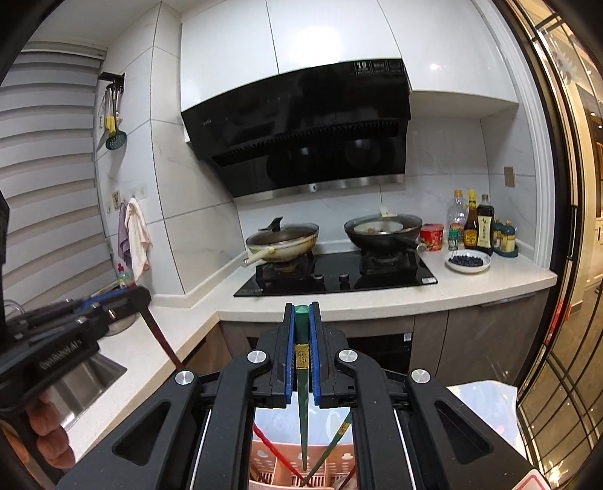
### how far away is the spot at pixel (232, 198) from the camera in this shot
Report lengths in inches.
48.6 inches.

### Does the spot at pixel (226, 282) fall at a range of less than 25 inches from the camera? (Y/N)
N.

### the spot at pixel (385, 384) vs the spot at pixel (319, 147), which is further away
The spot at pixel (319, 147).

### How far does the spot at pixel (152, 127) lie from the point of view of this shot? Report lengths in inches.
25.4 inches.

